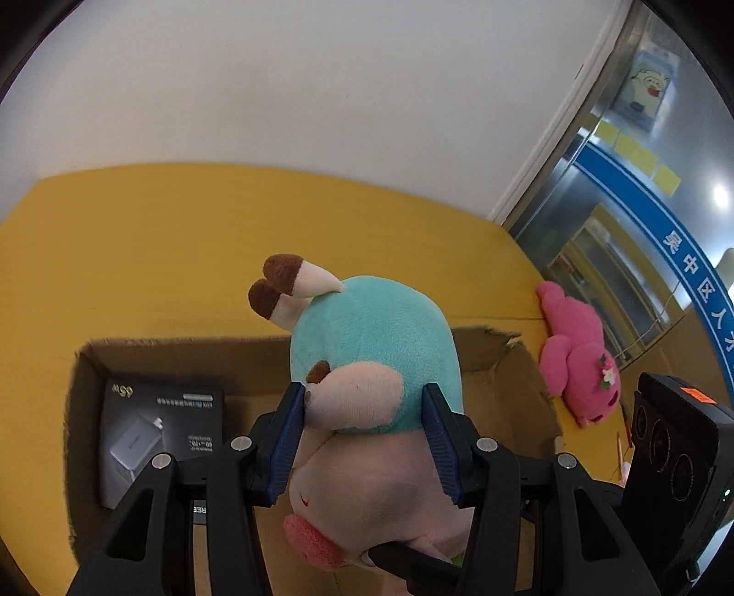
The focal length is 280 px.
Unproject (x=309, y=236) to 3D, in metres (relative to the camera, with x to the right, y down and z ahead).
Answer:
(-0.080, -0.120, 0.410)

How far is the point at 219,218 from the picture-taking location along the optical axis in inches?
14.40

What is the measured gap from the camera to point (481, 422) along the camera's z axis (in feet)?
0.986

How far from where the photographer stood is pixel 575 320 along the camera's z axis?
44.6 cm

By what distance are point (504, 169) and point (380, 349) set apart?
2.689ft

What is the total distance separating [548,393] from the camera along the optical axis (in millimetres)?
278

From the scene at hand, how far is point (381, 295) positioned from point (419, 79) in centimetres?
58.2

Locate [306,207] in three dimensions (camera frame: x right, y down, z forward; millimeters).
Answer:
(-98, -189, 460)

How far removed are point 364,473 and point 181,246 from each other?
35.1 centimetres

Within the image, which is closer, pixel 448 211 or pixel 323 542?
pixel 323 542

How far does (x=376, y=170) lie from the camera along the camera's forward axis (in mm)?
606

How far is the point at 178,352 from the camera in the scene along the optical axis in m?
0.163

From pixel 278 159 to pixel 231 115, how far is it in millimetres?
148

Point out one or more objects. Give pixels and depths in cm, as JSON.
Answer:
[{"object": "charger carton", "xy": [160, 435], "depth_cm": 13.8}, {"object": "tabletop", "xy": [182, 257], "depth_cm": 29.7}, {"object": "plush toy", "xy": [374, 348], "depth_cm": 11.4}, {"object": "pink plush", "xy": [575, 361], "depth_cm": 38.7}, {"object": "cardboard box", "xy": [499, 367], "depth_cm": 34.3}]

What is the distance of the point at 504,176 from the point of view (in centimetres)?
69.0

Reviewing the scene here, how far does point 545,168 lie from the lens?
0.658 meters

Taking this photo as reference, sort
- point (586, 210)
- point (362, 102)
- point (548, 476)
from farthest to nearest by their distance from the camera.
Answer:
point (586, 210) > point (362, 102) > point (548, 476)

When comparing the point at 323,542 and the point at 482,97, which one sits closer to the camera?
the point at 323,542
